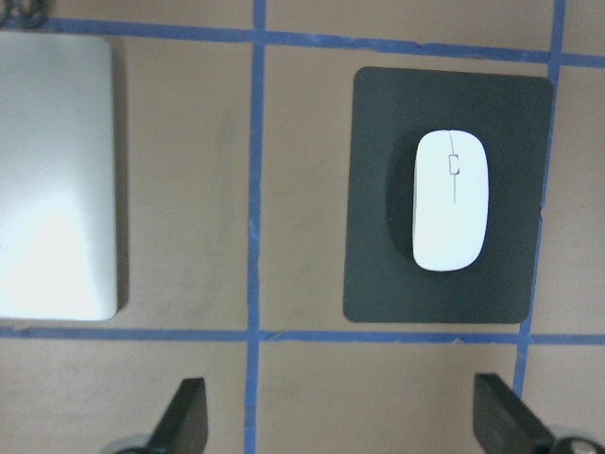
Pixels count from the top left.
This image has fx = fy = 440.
Query: At which pixel can you see a mouse, and how far away, in centimetres? If it isn't there, say 'null'.
Result: (451, 199), 34 centimeters
Query: dist point (422, 128) to point (363, 295)? Reply in plain English.
Result: I get 14 centimeters.
Query: How far from the camera would you say point (486, 292) is? Reply in plain English.
Result: Maybe 38 centimeters.
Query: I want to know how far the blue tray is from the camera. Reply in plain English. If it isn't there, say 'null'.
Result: null
